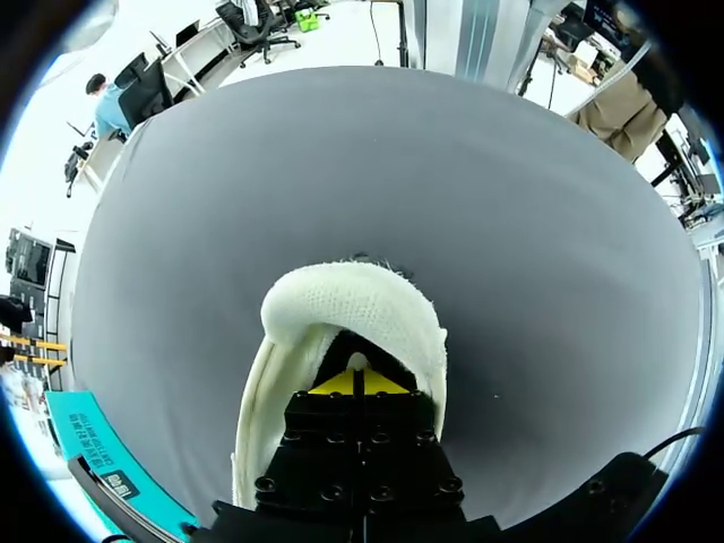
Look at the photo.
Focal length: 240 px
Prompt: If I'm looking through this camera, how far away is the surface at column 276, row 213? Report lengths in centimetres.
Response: 18.9 centimetres

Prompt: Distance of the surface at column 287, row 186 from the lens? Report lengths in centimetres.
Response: 19.4 centimetres

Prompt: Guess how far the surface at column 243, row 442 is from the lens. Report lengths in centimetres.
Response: 8.5 centimetres

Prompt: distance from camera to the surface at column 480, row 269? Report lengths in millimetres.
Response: 157 millimetres

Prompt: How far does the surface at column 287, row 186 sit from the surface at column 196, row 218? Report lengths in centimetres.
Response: 11.2 centimetres

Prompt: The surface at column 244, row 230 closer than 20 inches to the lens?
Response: yes

